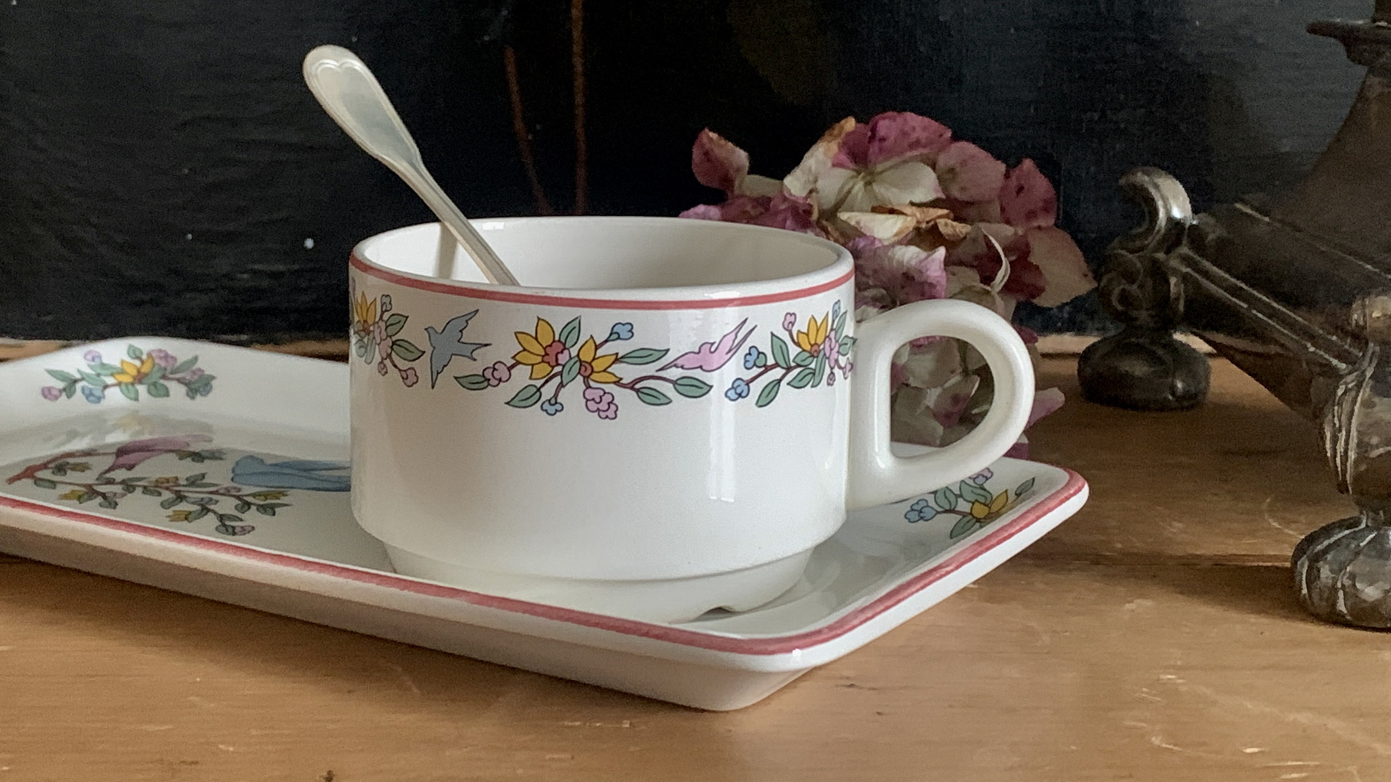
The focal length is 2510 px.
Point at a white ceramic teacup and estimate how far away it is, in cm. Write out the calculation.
Position in the image: (638, 407)
Opposite edges: (356, 412), (1032, 402)
Apparent size = sqrt((1032 - 356)^2 + (412 - 402)^2) = 676 px
True size: about 10.4 cm
Distance = focal length * true size / apparent size = 2510 * 10.4 / 676 = 38.6 cm
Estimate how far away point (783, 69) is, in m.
0.58
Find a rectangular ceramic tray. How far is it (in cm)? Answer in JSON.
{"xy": [292, 533], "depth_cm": 44.0}
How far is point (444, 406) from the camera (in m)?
0.39
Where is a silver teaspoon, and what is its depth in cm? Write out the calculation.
Position in the image: (390, 144)
Opposite edges: (314, 50), (515, 286)
Apparent size = sqrt((515 - 314)^2 + (286 - 50)^2) = 310 px
True size: about 5.6 cm
Distance = focal length * true size / apparent size = 2510 * 5.6 / 310 = 45.3 cm
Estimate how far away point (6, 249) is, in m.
0.59
